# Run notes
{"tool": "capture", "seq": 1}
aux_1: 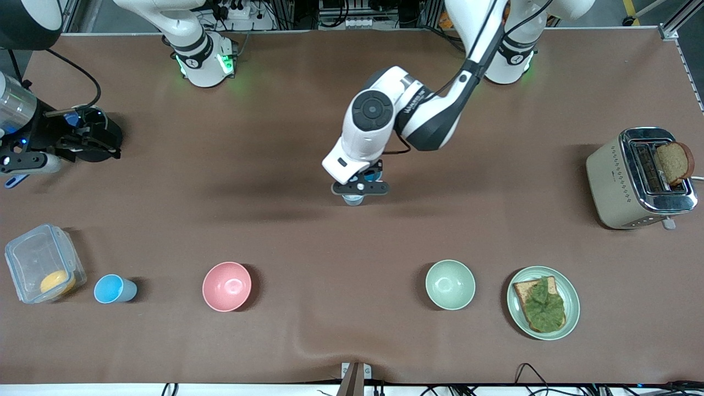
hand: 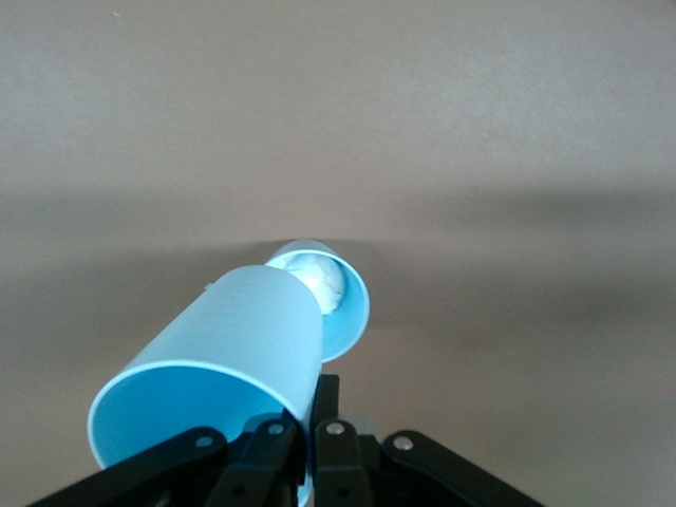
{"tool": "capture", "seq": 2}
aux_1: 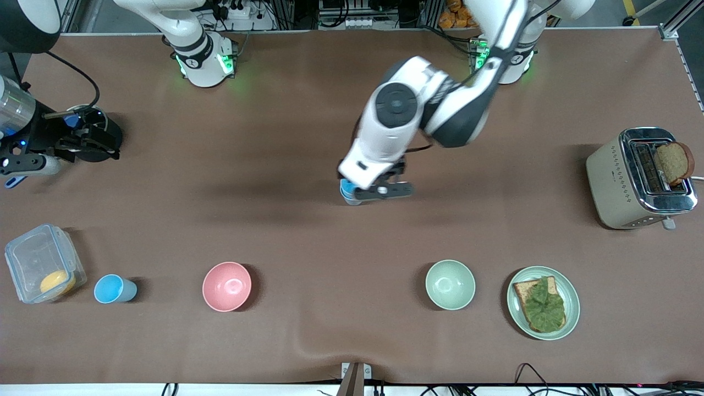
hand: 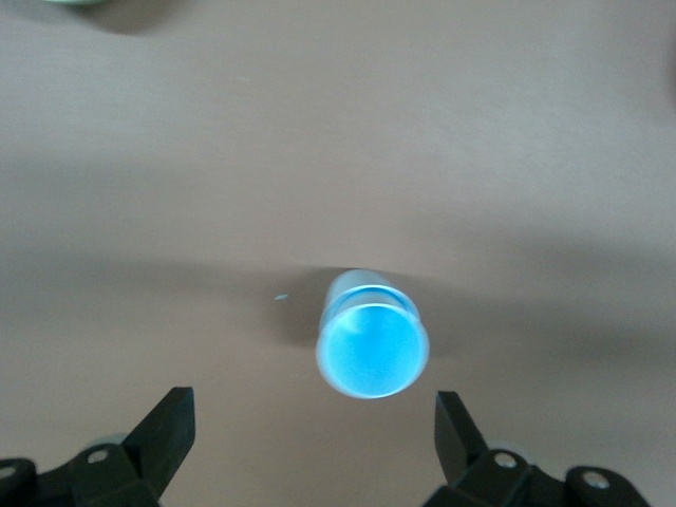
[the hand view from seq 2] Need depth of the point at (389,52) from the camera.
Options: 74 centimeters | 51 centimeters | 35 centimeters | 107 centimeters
35 centimeters
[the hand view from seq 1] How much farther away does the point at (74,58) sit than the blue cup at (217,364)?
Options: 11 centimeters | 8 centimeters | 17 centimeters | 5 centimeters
17 centimeters
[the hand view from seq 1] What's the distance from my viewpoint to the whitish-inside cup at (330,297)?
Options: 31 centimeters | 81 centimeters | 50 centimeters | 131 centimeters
31 centimeters
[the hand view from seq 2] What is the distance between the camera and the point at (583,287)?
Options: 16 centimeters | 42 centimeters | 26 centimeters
42 centimeters
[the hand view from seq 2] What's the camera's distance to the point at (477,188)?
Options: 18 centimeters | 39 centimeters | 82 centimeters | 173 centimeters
39 centimeters
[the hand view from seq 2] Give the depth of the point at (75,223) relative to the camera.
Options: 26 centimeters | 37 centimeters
37 centimeters
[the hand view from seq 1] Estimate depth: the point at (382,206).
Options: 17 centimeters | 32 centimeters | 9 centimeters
32 centimeters
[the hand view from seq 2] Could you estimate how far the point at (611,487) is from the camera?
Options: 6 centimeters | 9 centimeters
9 centimeters
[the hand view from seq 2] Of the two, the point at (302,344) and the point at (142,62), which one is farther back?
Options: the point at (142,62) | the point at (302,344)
the point at (302,344)
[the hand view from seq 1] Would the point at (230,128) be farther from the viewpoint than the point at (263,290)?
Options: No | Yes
Yes
